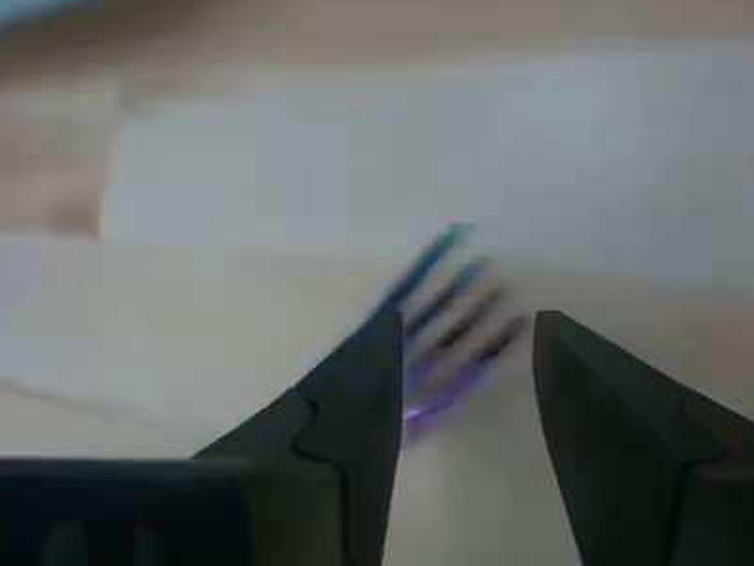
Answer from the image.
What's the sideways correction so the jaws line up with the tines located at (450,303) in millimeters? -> left: 2 millimeters
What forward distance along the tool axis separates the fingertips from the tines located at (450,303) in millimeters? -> 24 millimeters
